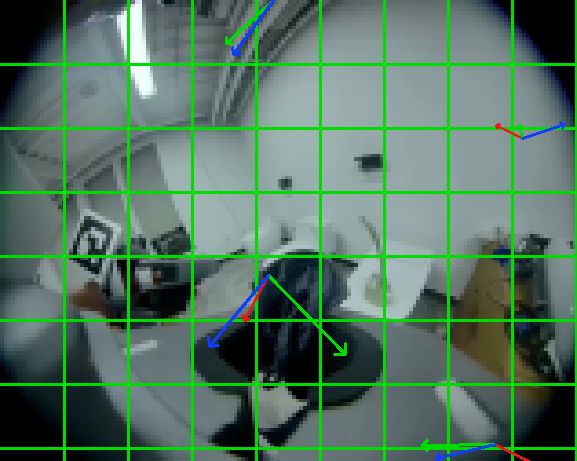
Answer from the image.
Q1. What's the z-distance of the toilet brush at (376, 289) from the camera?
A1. I'd estimate 0.52 meters.

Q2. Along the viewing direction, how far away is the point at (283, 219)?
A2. I'd estimate 2.35 meters.

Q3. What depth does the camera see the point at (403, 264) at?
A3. Its depth is about 0.66 meters.

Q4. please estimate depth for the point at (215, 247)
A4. About 2.46 meters.

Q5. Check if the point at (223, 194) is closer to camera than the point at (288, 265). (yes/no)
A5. No

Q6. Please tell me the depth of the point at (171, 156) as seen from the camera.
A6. About 1.71 meters from the camera.

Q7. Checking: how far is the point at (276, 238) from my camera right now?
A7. Around 2.17 meters.

